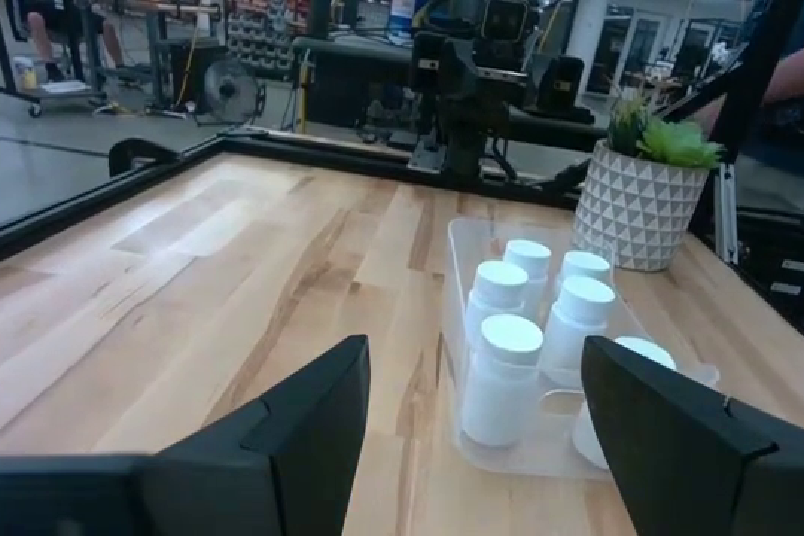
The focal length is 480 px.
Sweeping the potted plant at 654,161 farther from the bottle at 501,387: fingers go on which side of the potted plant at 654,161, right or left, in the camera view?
left
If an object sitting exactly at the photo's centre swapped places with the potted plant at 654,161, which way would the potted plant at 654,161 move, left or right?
left
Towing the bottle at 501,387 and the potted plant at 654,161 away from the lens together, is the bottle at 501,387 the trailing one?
yes
